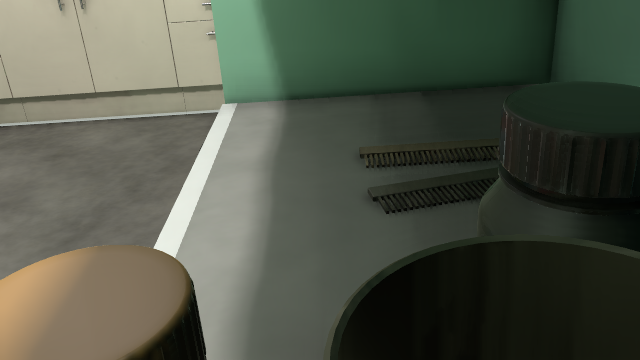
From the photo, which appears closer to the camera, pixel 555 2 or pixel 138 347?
pixel 138 347

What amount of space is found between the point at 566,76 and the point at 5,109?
9.363 ft

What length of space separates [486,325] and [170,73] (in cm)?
266.3

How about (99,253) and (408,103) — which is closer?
(99,253)

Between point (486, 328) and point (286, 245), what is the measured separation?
0.19 meters

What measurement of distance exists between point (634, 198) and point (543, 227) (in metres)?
0.02

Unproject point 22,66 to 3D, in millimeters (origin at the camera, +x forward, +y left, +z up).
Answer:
(2609, 1344, 513)

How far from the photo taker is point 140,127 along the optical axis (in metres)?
2.64

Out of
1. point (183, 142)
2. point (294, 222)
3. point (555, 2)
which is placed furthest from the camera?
point (183, 142)

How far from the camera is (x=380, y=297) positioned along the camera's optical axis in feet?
0.32

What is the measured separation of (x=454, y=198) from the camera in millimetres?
333

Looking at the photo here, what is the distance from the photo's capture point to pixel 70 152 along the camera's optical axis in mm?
2407

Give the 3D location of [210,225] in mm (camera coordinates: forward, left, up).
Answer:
(326, 62, -26)

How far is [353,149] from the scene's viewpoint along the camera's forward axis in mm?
414

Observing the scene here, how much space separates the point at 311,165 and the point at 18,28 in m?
2.60

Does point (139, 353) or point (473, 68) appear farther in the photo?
point (473, 68)

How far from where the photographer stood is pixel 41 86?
264.9 cm

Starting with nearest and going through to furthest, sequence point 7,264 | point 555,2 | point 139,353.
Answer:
point 139,353, point 555,2, point 7,264

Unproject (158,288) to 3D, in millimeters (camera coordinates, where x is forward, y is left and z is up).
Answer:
(110, 31, -21)

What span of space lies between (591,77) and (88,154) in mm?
2248

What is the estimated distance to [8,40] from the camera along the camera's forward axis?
2.56m

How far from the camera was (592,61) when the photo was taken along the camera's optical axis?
17.47 inches

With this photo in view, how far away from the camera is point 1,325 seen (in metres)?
0.10
